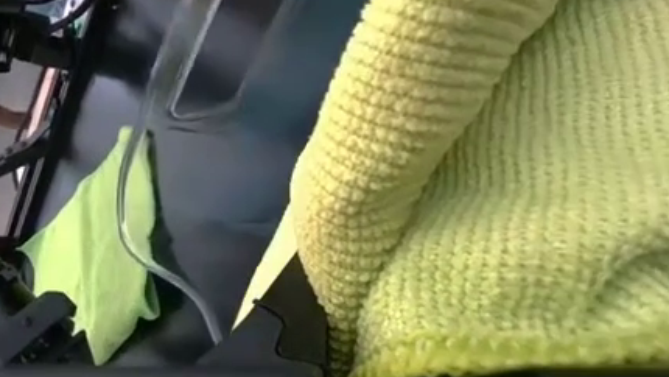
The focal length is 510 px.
The vector from the surface at (187, 354) to the surface at (157, 21) has a length of 0.296m.
From the surface at (181, 206) to the surface at (313, 17) it is 0.183m.
By my estimate, the surface at (148, 100) is 0.450m from the camera.
Measured point to point, the surface at (148, 100) and the surface at (595, 3) are 0.434m apart.
In camera coordinates, the surface at (157, 21) has a depth of 0.451m.
The depth of the surface at (187, 354) exceeds that of the surface at (595, 3) by 0.288m.
From the lens, the surface at (181, 206) is about 0.388m away.
